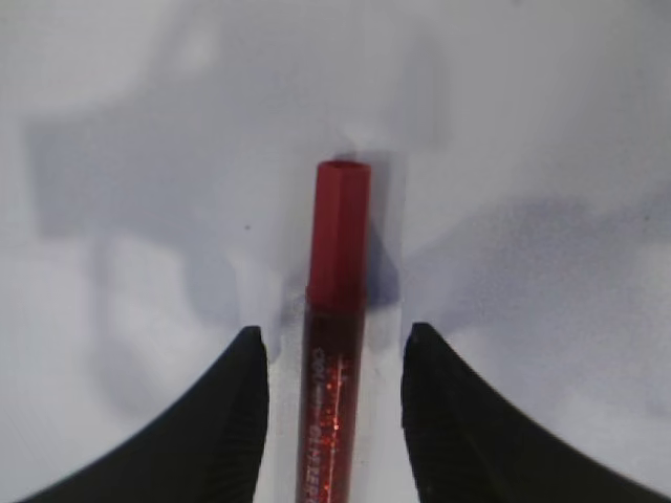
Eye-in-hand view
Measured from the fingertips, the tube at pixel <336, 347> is 0.7 cm away.
